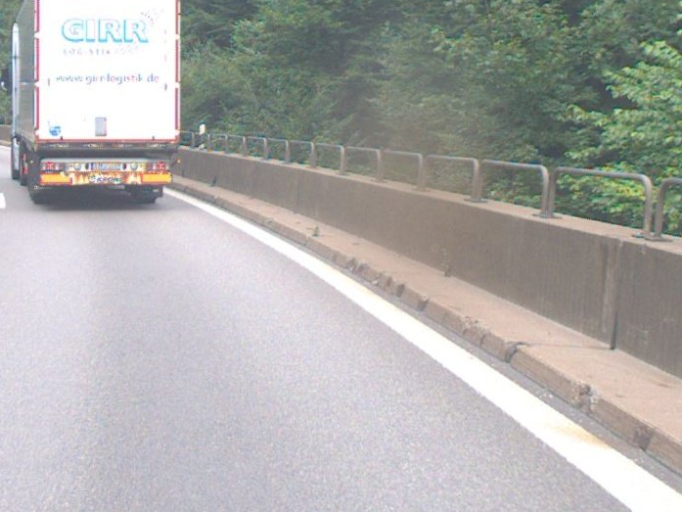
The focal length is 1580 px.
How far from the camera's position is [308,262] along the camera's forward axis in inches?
691

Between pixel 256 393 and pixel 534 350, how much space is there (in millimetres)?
2034

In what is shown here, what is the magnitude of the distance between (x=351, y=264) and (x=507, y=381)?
759cm

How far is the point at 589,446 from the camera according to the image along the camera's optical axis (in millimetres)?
7791

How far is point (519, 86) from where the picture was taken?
30950 millimetres

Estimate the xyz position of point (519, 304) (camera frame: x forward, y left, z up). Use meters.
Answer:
(12.79, -1.42, -0.36)

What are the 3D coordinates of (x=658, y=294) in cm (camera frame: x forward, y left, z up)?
(1004, -197, -22)

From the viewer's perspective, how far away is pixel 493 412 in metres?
8.77

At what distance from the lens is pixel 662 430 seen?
7.78 metres

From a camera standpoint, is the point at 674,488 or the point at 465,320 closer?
the point at 674,488

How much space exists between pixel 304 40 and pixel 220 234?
38.9 metres

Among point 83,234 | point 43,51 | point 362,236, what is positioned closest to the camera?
point 362,236

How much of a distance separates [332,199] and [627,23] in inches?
606

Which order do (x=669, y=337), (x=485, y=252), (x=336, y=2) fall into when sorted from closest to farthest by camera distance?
(x=669, y=337) < (x=485, y=252) < (x=336, y=2)

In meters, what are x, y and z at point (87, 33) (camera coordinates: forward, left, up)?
(26.42, 4.29, 3.58)

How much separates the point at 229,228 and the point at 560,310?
1142 centimetres

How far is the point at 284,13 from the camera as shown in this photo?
59358 millimetres

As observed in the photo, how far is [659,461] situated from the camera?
24.6 ft

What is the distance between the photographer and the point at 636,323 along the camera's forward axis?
10.4 meters

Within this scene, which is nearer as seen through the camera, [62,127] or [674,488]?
[674,488]

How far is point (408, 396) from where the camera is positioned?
908cm

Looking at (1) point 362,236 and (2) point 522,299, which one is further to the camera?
(1) point 362,236

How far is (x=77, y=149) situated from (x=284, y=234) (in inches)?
238
